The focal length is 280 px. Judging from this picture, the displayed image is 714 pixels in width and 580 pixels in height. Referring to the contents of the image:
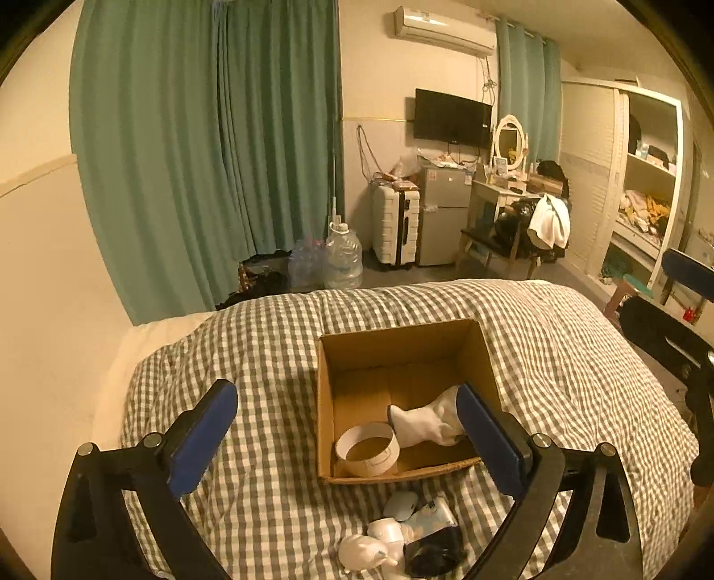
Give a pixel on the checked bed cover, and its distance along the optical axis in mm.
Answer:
[267,348], 399 mm

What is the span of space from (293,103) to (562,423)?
222.5cm

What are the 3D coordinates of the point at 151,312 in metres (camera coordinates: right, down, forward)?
(-0.740, 0.025, 0.847)

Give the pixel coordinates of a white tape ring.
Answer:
(367,454)

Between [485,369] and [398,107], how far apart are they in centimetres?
214.7

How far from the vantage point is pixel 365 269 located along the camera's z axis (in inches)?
81.68

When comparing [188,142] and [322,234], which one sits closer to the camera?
[188,142]

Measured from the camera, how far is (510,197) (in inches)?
68.68

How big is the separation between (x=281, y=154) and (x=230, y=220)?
2.125 ft

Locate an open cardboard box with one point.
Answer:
[330,401]

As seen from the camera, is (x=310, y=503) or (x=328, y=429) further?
(x=328, y=429)

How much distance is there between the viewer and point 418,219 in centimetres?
191.1

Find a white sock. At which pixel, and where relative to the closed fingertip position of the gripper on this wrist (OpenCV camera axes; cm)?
(424, 422), offset (10.0, 11.5, 19.0)

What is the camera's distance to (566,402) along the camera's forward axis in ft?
1.105

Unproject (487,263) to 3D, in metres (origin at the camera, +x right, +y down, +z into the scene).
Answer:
(1.177, -0.351, 2.058)

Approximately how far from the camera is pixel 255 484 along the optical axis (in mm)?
265

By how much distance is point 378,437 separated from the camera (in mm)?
345

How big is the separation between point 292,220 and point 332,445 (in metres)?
2.090

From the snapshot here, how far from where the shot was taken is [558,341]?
461 millimetres

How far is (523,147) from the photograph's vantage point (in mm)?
1806

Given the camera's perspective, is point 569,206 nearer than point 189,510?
No
